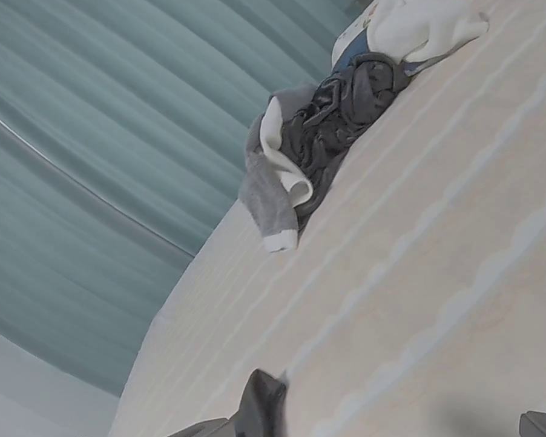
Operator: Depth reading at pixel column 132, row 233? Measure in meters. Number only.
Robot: 1.89
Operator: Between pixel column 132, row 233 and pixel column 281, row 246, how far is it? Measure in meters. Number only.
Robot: 1.69
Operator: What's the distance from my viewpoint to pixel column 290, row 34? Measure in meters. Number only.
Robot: 1.50
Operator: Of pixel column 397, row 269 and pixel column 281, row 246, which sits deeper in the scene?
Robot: pixel column 281, row 246
